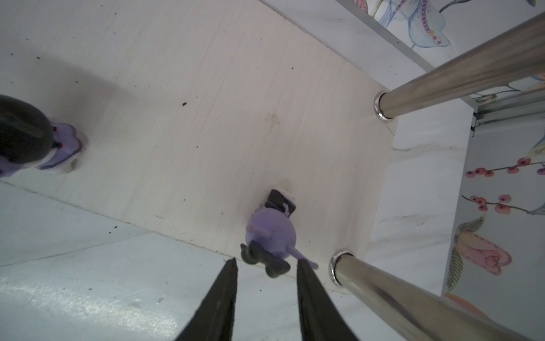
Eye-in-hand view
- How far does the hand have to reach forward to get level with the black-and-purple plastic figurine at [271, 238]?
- Roughly 2.4 cm.
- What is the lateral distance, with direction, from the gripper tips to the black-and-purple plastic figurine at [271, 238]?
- Right: 0.5 cm.
